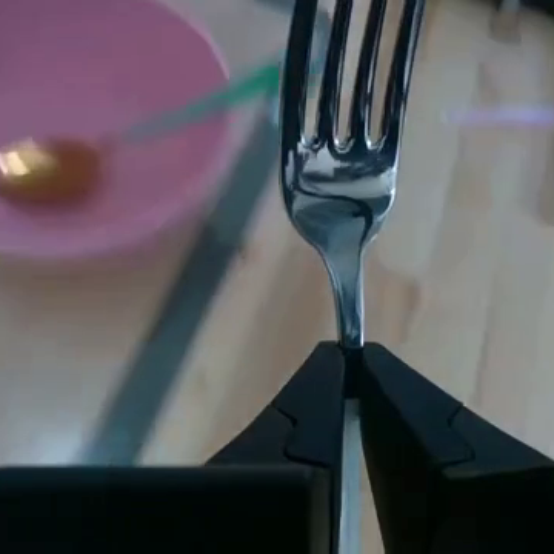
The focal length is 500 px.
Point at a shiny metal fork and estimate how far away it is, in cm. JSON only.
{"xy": [339, 170], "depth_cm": 9.8}
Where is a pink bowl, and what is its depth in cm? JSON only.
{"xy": [23, 68], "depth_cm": 25.3}
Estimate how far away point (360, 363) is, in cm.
9.6
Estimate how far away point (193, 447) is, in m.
0.235
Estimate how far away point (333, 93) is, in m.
0.098
